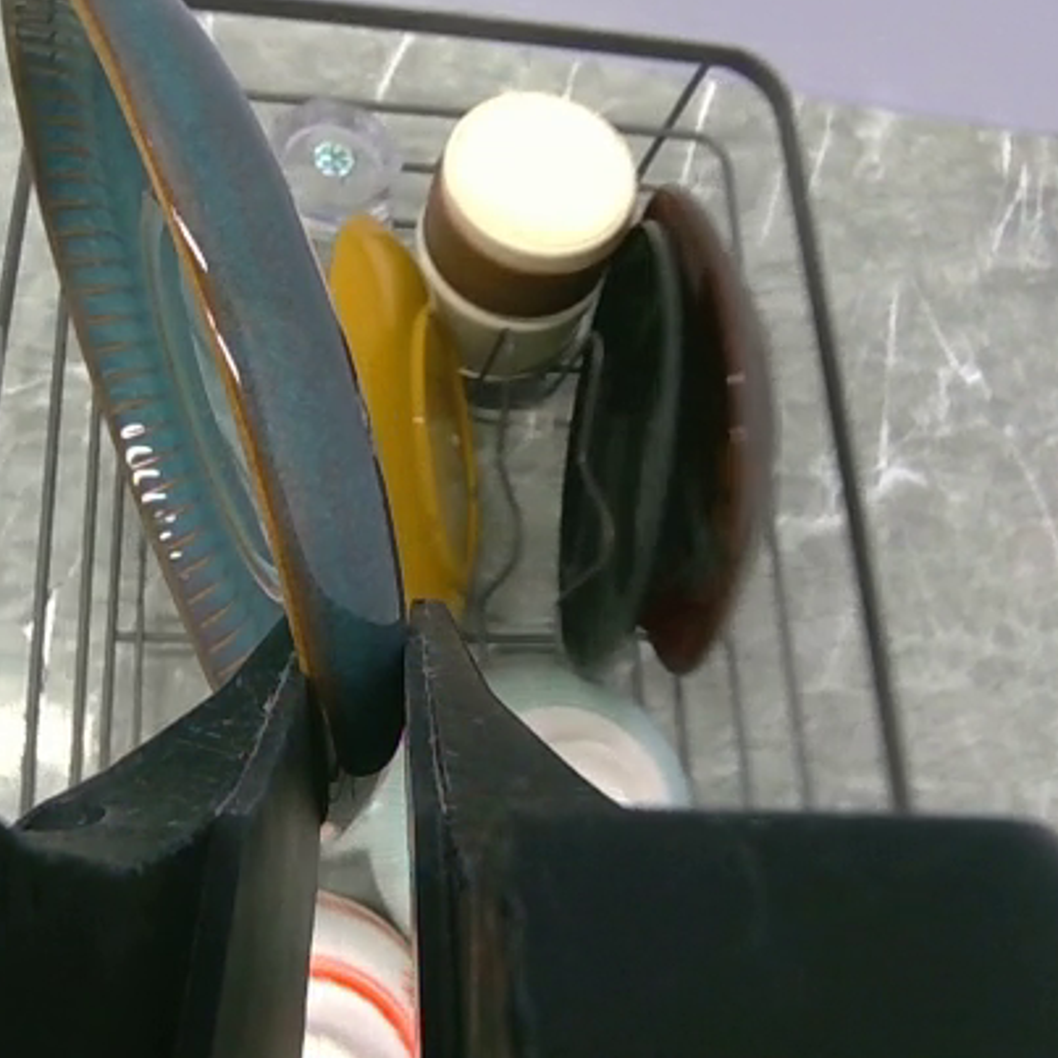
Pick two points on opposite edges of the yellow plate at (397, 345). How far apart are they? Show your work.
Physical size ≈ 12.6 cm
Edge pixels: (367, 218), (463, 608)
Apparent size = √((463 - 367)² + (608 - 218)²) = 402 px
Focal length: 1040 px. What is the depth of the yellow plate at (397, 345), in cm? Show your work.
Distance from the camera = focal length × physical size / apparent size = 1040 × 12.6 / 402 = 32.6 cm
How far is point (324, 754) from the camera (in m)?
0.125
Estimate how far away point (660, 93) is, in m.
0.492
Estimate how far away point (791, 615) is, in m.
0.426
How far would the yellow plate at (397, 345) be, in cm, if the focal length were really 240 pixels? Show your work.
Distance from the camera = focal length × physical size / apparent size = 240 × 12.6 / 402 = 7.5 cm
